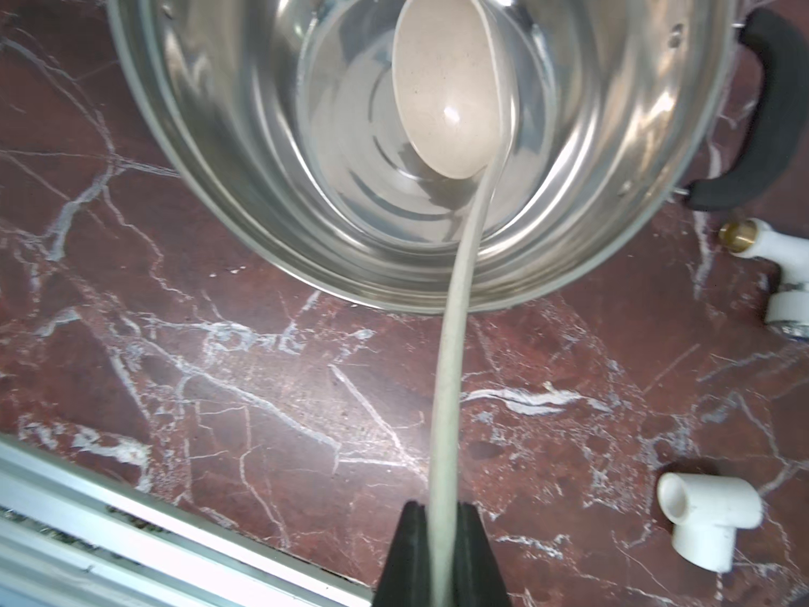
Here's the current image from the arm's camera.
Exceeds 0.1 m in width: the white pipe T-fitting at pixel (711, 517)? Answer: no
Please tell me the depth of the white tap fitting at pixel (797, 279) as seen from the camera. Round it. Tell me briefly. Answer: That's 0.28 m.
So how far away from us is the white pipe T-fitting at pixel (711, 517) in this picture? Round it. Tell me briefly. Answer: Close to 0.27 m.
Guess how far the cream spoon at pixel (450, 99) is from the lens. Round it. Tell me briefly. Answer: Estimated at 0.20 m.
